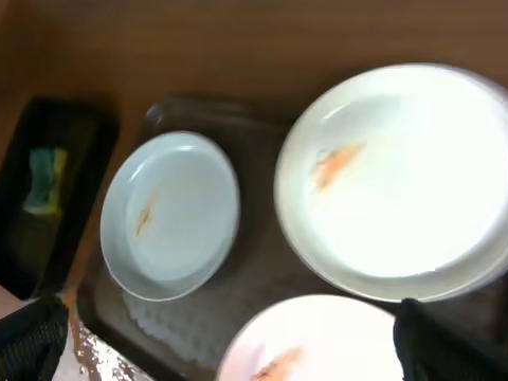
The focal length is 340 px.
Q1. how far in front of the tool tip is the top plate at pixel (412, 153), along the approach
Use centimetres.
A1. 20.5 centimetres.

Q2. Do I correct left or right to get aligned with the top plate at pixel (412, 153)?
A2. Right.

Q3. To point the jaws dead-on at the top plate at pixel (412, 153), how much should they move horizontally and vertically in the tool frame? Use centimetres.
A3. Right by 15.4 centimetres, then down by 2.2 centimetres.

